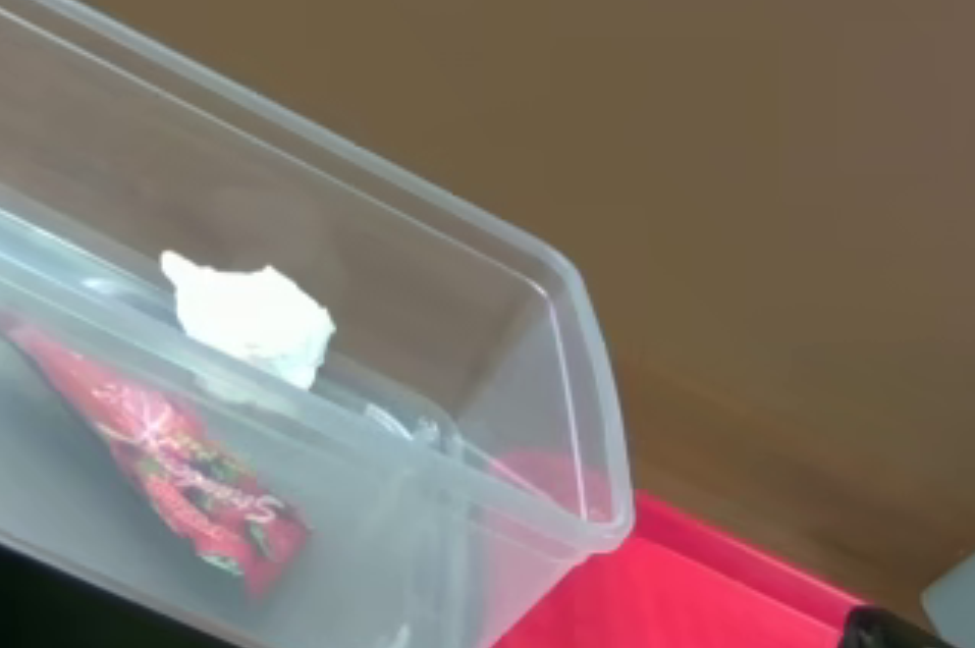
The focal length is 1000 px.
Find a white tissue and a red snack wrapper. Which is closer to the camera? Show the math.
White tissue: at (249, 316), depth ≈ 37.7 cm
Red snack wrapper: at (242, 530), depth ≈ 28.2 cm
Comparison: 28.2 < 37.7
Answer: red snack wrapper
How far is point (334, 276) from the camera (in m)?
0.427
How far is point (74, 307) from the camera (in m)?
0.240
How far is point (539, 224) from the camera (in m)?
0.626
